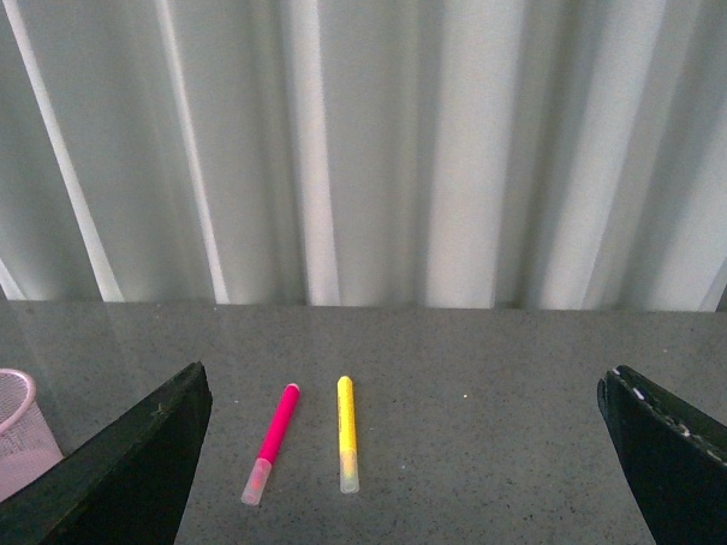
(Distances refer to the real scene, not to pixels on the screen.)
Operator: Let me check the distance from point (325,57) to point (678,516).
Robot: 48.6cm
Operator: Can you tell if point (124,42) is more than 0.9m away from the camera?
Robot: no
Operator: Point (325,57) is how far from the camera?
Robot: 48.0cm
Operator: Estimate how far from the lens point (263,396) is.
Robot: 50.4cm
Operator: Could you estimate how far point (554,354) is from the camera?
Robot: 56.0cm
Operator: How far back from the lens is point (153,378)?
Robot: 53.1cm
